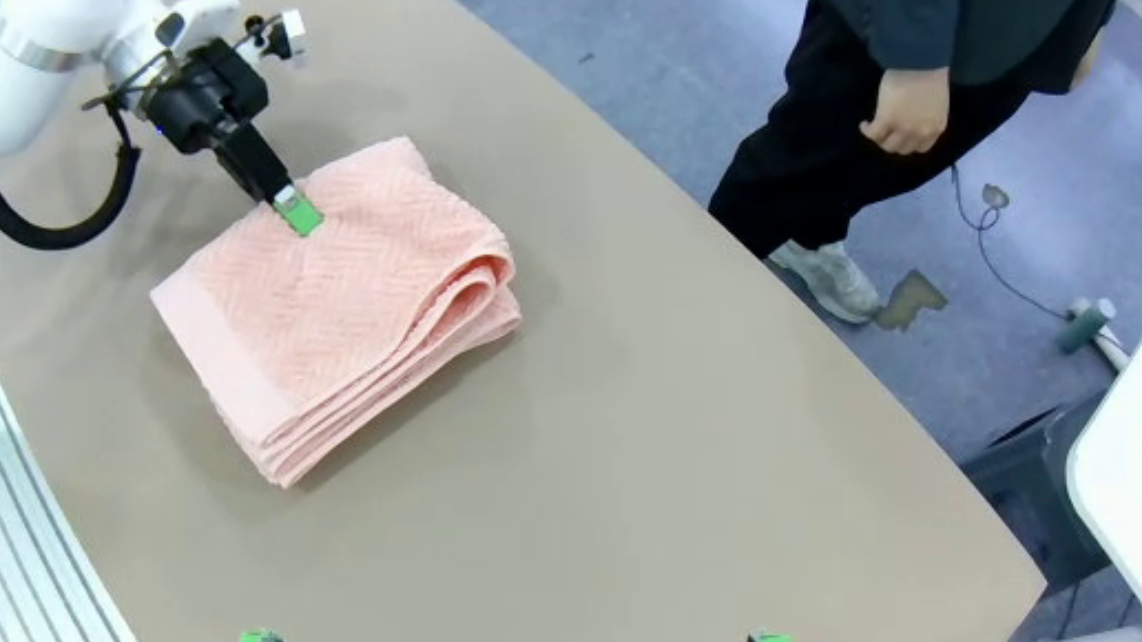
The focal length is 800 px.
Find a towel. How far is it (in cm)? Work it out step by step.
Position in the image: (304, 335)
Edges: (208, 392), (472, 208)
Span in the image = sqrt((472 - 208)**2 + (392 - 208)**2) = 322 px
Actual span ~ 24.2 cm
Distance = focal length * actual span / span in the image = 800 * 24.2 / 322 = 60.1 cm
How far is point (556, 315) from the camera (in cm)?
64.8
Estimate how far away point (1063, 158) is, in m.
1.757
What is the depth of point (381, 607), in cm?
57.7
